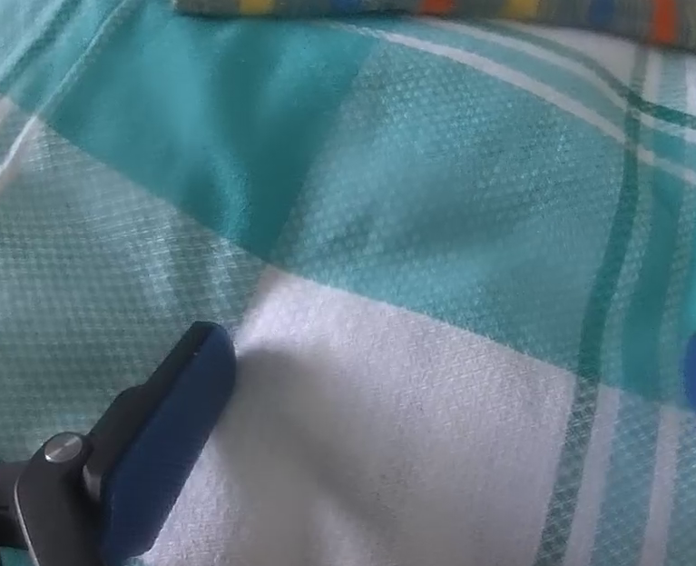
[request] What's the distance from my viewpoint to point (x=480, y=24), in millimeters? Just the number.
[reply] 151
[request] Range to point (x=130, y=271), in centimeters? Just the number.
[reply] 12.0
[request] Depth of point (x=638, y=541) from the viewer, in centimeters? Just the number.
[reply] 9.5
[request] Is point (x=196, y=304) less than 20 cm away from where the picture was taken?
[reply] yes
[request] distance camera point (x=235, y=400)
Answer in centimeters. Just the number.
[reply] 11.0
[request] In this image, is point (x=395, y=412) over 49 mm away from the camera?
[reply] yes
